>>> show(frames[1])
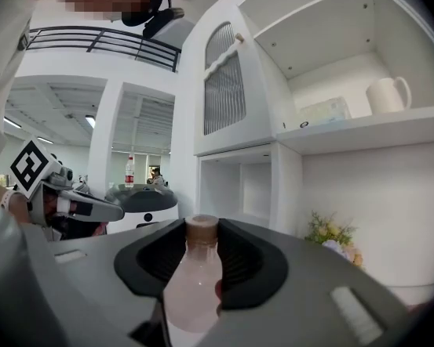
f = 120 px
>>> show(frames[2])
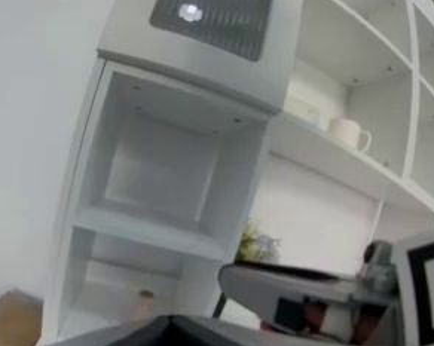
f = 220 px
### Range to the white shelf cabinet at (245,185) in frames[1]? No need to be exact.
56 centimeters from the camera.

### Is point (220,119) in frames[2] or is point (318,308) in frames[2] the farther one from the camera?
Looks like point (220,119) in frames[2].

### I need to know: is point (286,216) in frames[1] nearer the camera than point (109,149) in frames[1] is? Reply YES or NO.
YES

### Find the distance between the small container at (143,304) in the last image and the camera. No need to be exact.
Estimated at 37 centimeters.

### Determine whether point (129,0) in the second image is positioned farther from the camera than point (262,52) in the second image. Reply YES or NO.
NO

